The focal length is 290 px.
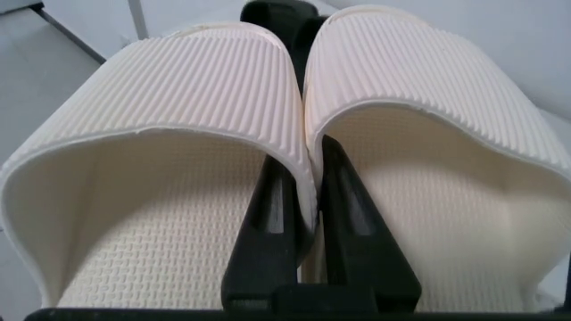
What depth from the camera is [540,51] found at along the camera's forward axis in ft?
1.093

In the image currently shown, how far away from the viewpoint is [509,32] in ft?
1.118

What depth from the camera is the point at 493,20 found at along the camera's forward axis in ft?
1.128

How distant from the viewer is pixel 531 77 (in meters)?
0.352

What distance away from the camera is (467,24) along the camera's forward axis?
362mm

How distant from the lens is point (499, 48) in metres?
0.356

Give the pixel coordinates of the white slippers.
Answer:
(178, 116)
